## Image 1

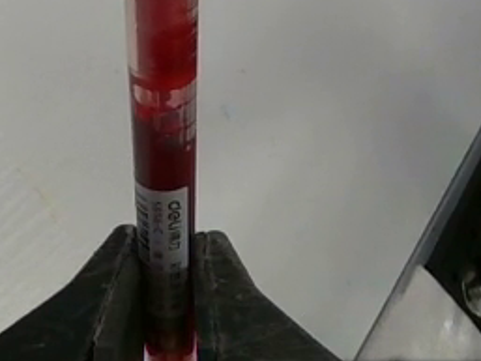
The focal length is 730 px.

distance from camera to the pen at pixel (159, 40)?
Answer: approx. 0.099 metres
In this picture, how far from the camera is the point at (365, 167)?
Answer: approx. 0.447 metres
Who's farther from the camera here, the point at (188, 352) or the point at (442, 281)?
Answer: the point at (442, 281)
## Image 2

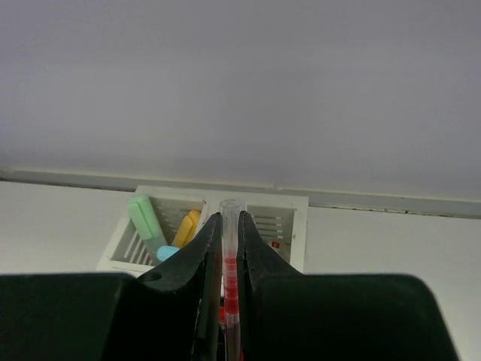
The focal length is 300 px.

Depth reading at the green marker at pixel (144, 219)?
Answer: approx. 0.296 metres
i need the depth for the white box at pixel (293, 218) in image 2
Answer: approx. 0.291 metres
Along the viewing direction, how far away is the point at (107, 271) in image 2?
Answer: approx. 0.269 metres
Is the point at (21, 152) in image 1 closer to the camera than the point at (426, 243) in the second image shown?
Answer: yes
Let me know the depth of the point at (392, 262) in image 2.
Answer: approx. 0.362 metres
